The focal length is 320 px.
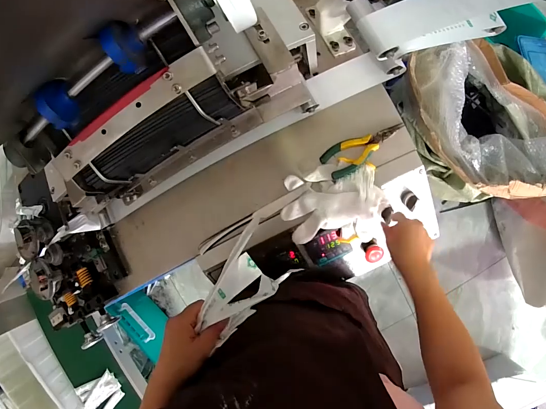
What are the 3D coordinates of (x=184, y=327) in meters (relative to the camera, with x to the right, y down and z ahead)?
(-0.103, 0.136, 0.328)

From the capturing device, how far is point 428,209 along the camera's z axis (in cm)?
53.1

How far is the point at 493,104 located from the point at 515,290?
31.03 inches

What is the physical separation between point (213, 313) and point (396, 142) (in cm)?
40.0

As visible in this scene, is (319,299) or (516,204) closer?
(319,299)

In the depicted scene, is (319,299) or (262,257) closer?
(319,299)

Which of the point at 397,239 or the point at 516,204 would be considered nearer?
the point at 397,239

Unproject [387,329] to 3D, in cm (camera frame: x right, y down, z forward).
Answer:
(42.7, 46.1, 105.7)

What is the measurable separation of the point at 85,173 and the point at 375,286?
966 millimetres

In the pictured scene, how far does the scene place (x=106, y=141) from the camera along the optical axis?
36.8 centimetres

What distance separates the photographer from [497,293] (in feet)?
3.195

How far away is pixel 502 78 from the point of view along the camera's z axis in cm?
52.9

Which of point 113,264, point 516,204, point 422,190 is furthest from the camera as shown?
point 516,204

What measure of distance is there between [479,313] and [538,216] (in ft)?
1.427

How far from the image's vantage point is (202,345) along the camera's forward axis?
321mm

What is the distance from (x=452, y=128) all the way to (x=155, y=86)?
53.0 centimetres

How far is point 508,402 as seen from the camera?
2.306ft

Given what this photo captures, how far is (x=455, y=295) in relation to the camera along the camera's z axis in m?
0.978

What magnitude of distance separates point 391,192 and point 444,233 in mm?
646

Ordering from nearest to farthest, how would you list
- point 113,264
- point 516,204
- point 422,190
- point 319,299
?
point 319,299 < point 422,190 < point 113,264 < point 516,204

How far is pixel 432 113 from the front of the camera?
602 mm

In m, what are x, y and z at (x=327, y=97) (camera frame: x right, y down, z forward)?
(0.086, -0.178, 0.492)

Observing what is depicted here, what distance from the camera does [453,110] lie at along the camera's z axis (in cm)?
54.3
